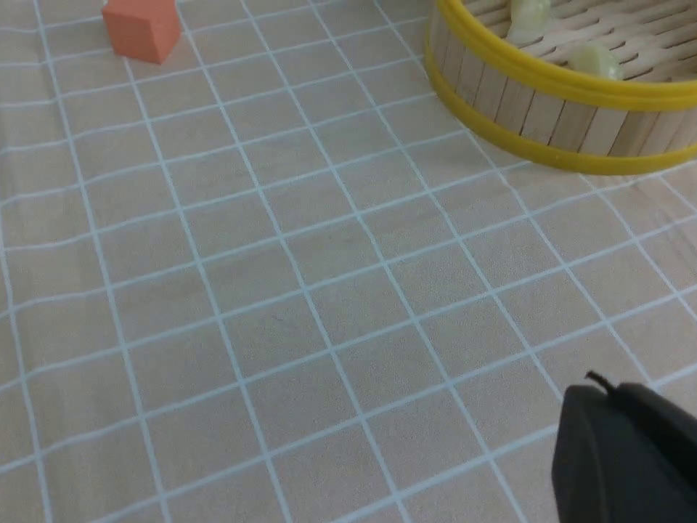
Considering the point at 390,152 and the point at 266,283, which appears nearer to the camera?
the point at 266,283

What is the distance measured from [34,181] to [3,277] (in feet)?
0.225

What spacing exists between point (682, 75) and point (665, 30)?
0.048 m

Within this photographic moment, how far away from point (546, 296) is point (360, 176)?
0.431 feet

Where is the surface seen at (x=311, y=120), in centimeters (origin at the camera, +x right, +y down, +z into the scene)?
(-2.4, -9.3, 43.0)

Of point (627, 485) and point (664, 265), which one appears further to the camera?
point (664, 265)

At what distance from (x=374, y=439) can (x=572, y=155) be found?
0.214 meters

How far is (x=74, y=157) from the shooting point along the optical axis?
403 millimetres

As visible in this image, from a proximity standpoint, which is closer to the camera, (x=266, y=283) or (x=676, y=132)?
(x=266, y=283)

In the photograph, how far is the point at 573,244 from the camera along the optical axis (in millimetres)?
380

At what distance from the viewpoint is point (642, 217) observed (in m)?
0.394

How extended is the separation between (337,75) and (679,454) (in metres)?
0.402

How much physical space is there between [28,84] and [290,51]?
0.176 m

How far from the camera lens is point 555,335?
34.5 centimetres

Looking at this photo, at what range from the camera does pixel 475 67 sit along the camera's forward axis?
1.302ft

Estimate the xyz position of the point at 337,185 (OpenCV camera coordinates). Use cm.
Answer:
(-0.6, -4.6, 39.9)

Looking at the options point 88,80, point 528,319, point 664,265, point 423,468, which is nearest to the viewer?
point 423,468

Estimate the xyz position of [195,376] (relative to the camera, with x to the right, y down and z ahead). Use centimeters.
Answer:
(-7.5, 5.7, 32.3)

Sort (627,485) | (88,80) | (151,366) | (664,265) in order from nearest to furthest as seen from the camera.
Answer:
(627,485), (151,366), (664,265), (88,80)

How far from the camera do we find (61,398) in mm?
313

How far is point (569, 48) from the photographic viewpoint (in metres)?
0.435

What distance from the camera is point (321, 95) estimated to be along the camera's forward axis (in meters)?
0.445

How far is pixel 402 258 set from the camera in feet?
1.212
